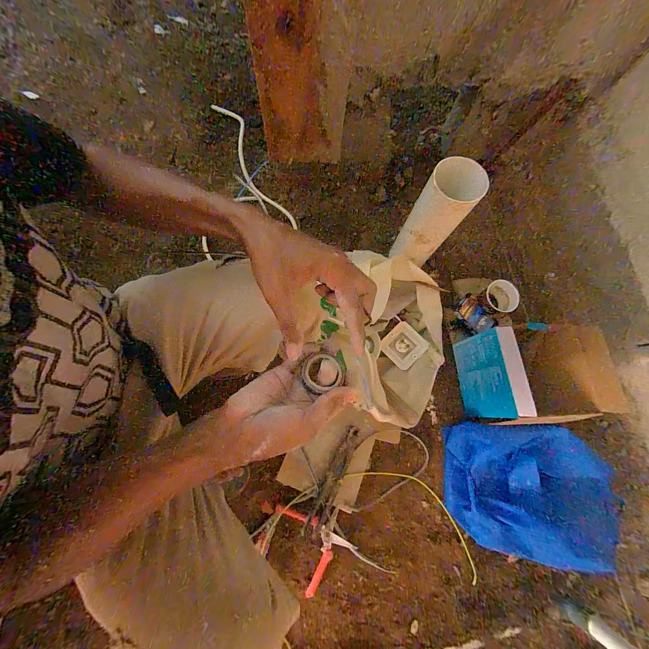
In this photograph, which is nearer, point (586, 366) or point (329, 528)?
point (329, 528)

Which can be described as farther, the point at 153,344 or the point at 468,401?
the point at 468,401

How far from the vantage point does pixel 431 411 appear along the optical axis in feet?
2.176

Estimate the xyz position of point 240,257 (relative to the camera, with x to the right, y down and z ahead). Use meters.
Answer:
(-0.123, -0.099, 0.407)

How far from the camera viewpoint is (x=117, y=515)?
1.018 feet

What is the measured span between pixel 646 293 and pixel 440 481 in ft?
1.910

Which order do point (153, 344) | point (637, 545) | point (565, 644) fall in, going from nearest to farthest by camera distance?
point (153, 344), point (565, 644), point (637, 545)

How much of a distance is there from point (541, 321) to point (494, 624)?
0.655 metres

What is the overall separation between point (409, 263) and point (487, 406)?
331 mm

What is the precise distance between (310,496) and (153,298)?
48.0 centimetres

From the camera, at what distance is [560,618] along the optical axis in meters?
0.537

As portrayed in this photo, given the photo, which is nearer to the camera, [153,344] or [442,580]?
[153,344]

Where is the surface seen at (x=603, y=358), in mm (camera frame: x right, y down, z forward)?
(632, 77, 627)

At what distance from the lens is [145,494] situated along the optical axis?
332 mm

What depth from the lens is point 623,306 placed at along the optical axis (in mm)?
597

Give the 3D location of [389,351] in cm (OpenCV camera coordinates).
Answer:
(15.5, 6.4, 65.7)

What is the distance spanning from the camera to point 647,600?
1.816ft

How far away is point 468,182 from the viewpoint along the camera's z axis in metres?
0.427

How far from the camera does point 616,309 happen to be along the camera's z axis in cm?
60.6

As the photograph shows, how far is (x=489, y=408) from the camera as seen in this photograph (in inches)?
21.61

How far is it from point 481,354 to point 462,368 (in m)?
0.071

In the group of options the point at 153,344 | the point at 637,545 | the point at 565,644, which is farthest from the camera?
the point at 637,545

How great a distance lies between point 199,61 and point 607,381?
1.474 m
